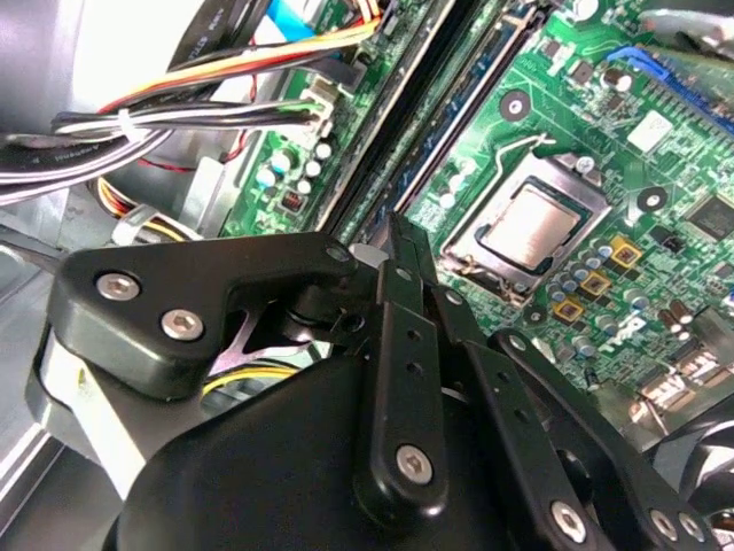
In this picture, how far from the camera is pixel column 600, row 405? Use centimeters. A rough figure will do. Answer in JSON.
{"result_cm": 25}

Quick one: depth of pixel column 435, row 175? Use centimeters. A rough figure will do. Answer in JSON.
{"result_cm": 19}

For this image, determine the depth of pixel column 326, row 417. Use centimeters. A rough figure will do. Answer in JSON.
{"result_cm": 7}

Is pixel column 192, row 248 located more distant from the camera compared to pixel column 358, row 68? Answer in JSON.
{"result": false}

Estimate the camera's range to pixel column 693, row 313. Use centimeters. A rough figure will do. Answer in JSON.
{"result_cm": 22}

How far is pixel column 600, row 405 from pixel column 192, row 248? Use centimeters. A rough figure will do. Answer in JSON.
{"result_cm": 24}

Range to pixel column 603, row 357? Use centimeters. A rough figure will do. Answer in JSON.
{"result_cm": 24}

